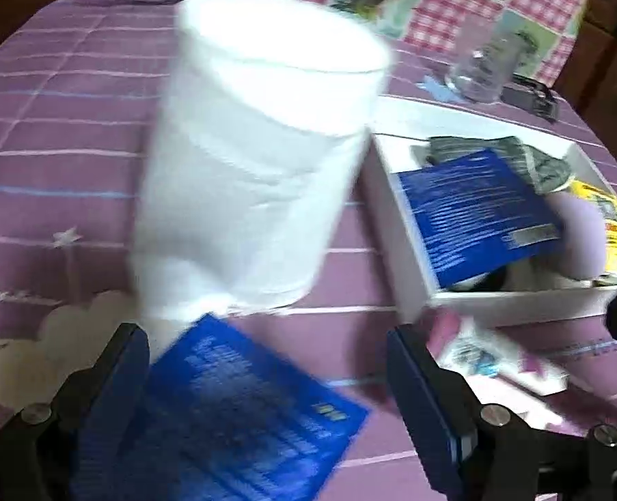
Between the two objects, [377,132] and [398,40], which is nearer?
[377,132]

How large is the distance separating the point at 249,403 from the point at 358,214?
0.517ft

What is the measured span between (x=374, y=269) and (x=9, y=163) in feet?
0.89

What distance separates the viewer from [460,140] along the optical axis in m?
0.32

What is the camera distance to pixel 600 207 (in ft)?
0.99

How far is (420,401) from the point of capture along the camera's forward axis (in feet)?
0.30

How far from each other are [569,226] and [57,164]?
37.1 cm

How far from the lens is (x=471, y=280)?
9.46 inches

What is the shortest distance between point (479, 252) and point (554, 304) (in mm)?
78

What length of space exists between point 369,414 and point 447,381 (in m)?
0.12

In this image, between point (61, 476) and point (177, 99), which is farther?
point (177, 99)

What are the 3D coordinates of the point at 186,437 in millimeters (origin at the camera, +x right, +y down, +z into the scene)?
(-52, 84, 166)

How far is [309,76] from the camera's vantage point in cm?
12.2

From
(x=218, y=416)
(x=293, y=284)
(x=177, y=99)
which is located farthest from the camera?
(x=293, y=284)

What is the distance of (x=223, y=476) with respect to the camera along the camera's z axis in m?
0.16

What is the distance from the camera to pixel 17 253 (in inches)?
8.07

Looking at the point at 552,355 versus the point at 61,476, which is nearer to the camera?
the point at 61,476

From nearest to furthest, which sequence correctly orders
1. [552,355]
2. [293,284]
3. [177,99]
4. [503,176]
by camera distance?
1. [177,99]
2. [293,284]
3. [552,355]
4. [503,176]

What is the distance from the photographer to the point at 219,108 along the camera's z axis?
12.3 centimetres

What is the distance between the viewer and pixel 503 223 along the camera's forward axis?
0.23 m

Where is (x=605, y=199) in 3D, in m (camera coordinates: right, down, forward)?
(0.274, -0.040, 0.312)

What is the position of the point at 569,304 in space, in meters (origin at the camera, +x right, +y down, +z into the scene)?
(0.180, 0.039, 0.246)

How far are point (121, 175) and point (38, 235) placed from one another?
0.244ft
